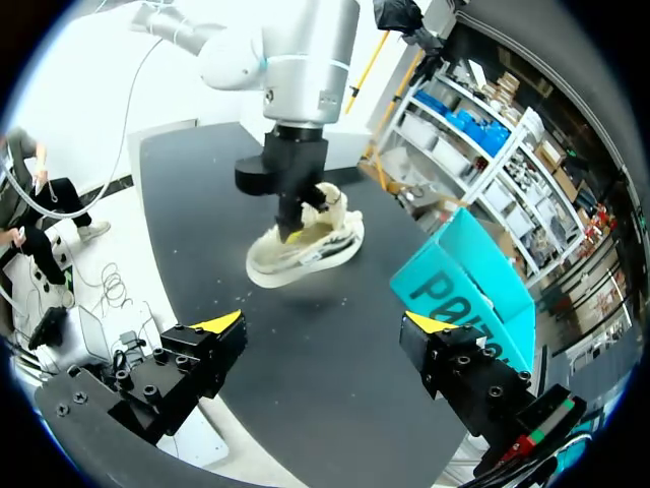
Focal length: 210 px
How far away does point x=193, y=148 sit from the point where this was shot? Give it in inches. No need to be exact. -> The depth is 20 in.
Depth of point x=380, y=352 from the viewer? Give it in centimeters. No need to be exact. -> Depth: 34 cm.
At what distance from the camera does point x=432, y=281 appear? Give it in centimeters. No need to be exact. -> Around 36 cm.
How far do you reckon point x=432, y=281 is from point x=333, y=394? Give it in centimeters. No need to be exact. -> About 26 cm.
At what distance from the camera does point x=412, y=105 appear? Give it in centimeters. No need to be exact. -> 208 cm, roughly.
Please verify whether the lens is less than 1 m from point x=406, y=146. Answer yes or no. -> no
